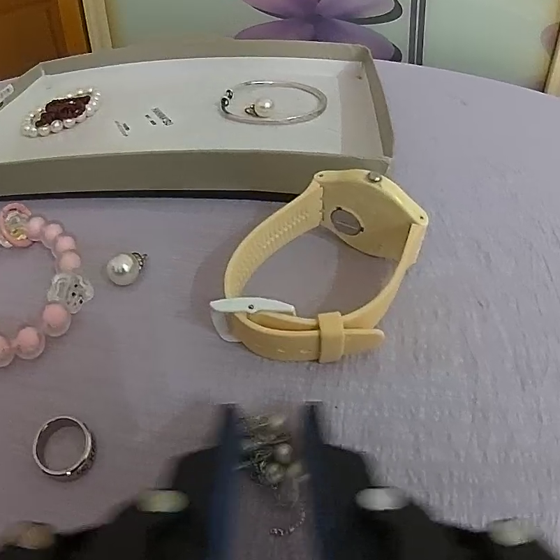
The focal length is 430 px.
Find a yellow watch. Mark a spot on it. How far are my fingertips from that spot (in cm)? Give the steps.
Where the fingertips would meet: at (275, 429), depth ~ 12.9 cm
Yellow watch: at (359, 205), depth ~ 15.7 cm
Forward = object depth - fingertip depth = 15.7 - 12.9 = 2.8 cm
Right of the fingertips ~ 3.2 cm
Down from the fingertips ~ -7.6 cm
Distance = sqrt(forward**2 + right**2 + down**2) = sqrt(2.8**2 + 3.2**2 + (-7.6)**2) = 8.7 cm
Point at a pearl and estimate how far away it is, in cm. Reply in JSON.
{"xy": [123, 269], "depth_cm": 16.3}
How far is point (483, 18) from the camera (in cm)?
52.7
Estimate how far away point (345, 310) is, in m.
0.158
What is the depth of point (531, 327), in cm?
15.1
